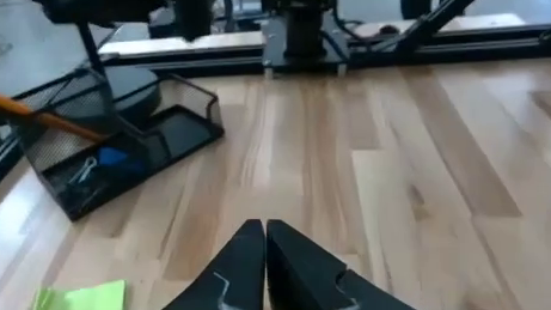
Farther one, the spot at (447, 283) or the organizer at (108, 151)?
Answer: The organizer at (108, 151)
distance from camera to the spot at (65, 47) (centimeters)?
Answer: ~329.4 centimeters
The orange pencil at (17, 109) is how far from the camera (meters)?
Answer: ~0.360 meters
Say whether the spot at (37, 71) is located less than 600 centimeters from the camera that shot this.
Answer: Yes
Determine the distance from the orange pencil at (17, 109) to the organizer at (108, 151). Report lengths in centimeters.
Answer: ~9.9 centimeters
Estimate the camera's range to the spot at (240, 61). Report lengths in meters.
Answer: ~0.624 meters
